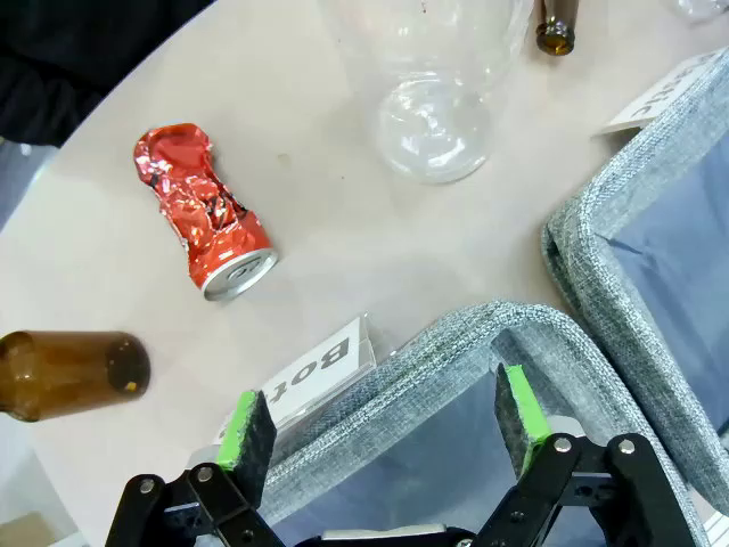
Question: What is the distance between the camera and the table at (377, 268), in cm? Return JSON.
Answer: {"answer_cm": 25.6}

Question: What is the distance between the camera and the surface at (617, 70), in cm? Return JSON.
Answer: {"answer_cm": 24.2}

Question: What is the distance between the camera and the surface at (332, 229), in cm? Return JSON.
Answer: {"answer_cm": 26.3}

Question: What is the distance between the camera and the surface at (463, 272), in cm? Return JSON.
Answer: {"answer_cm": 24.8}

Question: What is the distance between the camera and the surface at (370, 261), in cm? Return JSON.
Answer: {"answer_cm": 25.7}

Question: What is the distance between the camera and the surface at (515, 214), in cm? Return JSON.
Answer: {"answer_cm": 24.6}

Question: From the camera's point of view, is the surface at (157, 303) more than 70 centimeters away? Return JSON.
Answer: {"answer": false}

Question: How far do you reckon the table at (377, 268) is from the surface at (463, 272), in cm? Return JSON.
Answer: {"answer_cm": 5.3}

